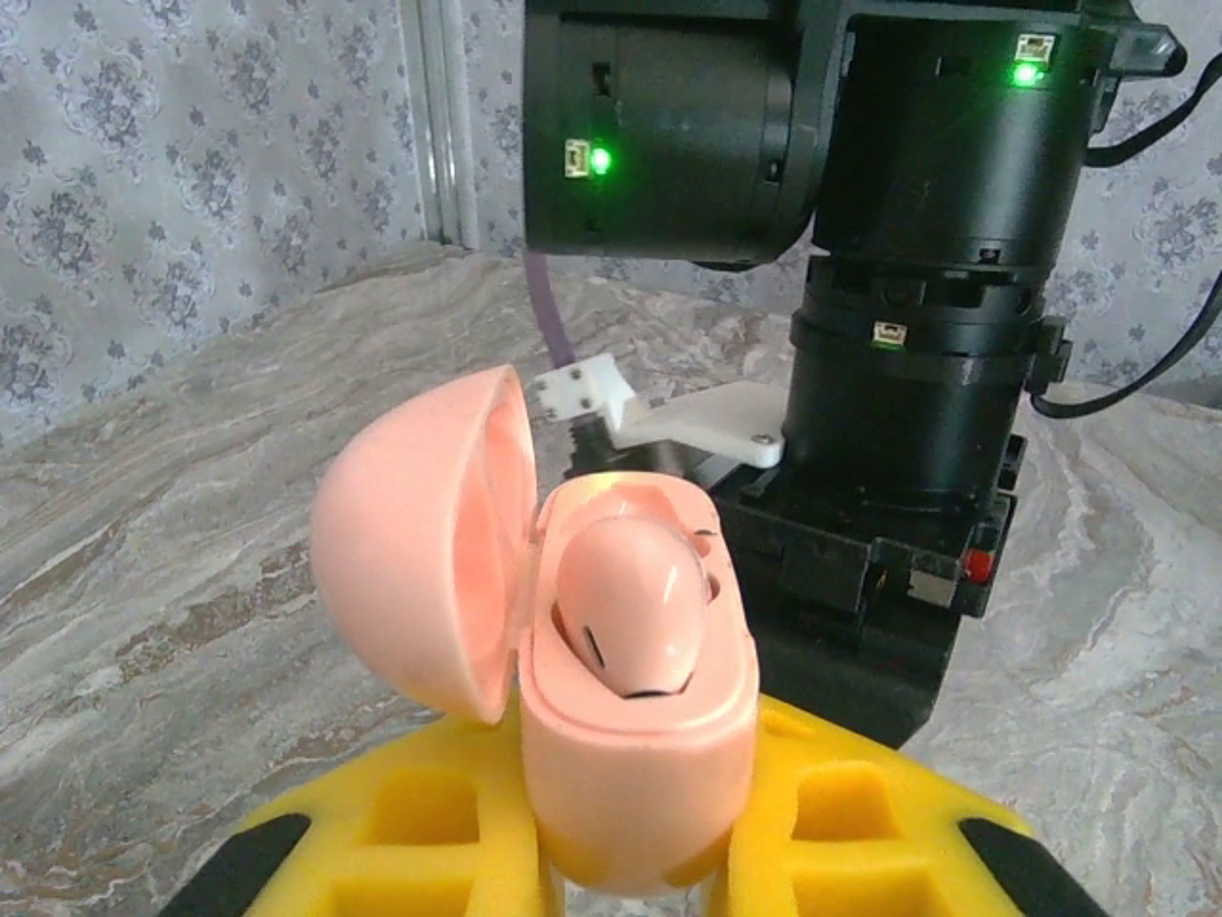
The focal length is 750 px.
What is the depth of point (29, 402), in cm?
47.0
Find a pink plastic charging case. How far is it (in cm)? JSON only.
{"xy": [434, 553], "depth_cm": 5.9}
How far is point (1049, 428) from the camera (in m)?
0.502
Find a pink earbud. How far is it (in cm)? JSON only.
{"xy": [631, 577], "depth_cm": 5.9}
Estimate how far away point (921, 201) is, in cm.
15.8
